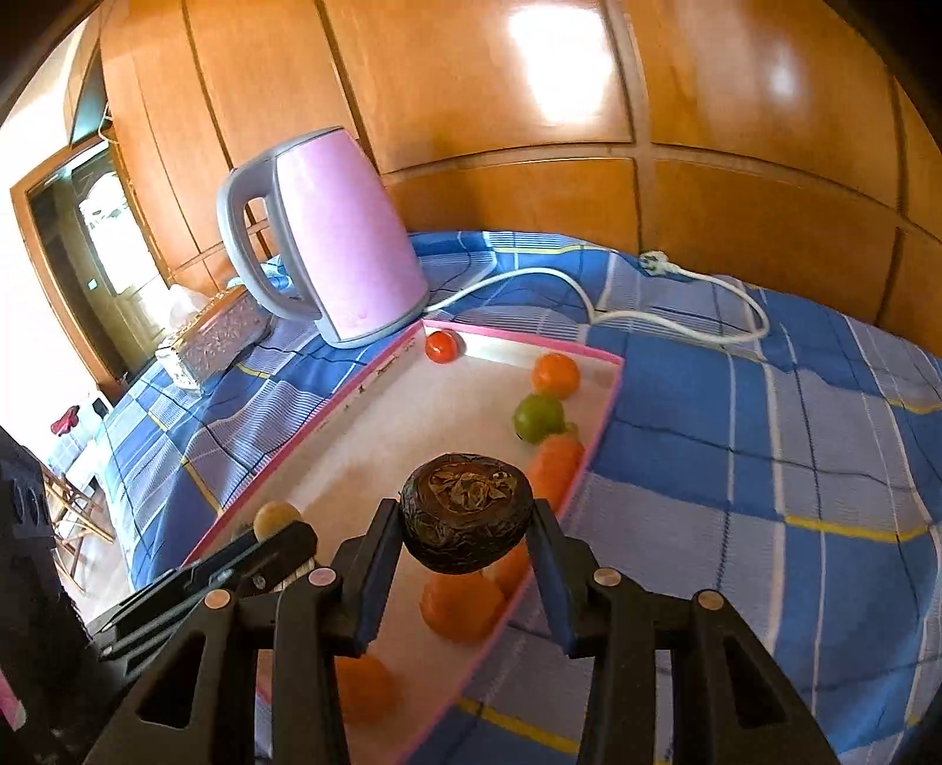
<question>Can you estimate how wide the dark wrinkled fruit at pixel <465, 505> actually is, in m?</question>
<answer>I'd put it at 0.039 m.</answer>
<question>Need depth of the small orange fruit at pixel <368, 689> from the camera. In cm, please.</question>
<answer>Around 12.0 cm.</answer>
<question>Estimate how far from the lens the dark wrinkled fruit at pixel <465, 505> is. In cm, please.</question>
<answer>Looks like 10.5 cm.</answer>
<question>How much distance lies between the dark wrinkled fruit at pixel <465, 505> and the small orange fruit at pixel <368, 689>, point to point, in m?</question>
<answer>0.104 m or so.</answer>
